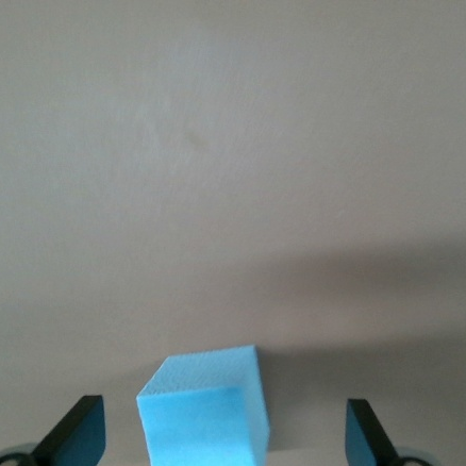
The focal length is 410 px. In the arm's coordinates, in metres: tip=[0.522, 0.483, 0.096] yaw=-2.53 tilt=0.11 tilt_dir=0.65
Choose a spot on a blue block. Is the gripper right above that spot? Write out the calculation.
Blue block: at (206, 436)
Where the gripper would land: (256, 329)
Offset right in the picture ≈ -0.020 m
Offset up in the picture ≈ -0.039 m
Picture right, in the arm's axes = (cos(yaw), sin(yaw)) = (cos(-2.53), sin(-2.53)) = (-0.819, -0.574)
Picture up, in the arm's axes = (-sin(yaw), cos(yaw)) = (0.574, -0.819)
Move = offset right × picture right + offset up × picture up = -0.020 × (-0.819, -0.574) + (-0.039) × (0.574, -0.819) = (-0.006, 0.043) m
Target = tip + move = (0.522, 0.483) + (-0.006, 0.043) = (0.516, 0.526) m
Length of the move = √((-0.006)² + 0.043²) = 0.043 m
Lined up (within 0.02 m)? 0.043 ≥ 0.02, so no
